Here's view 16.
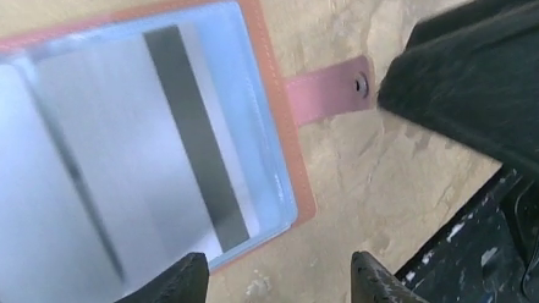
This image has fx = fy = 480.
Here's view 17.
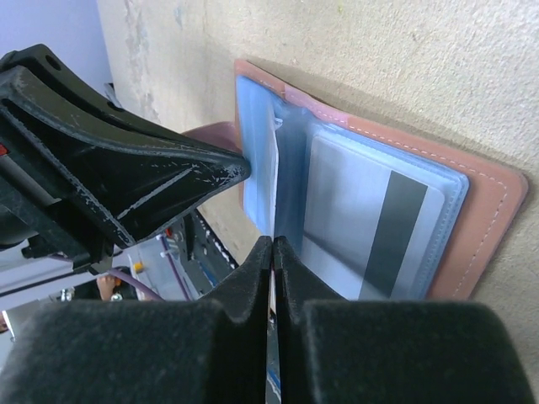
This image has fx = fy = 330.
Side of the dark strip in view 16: left.
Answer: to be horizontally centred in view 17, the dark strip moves left.
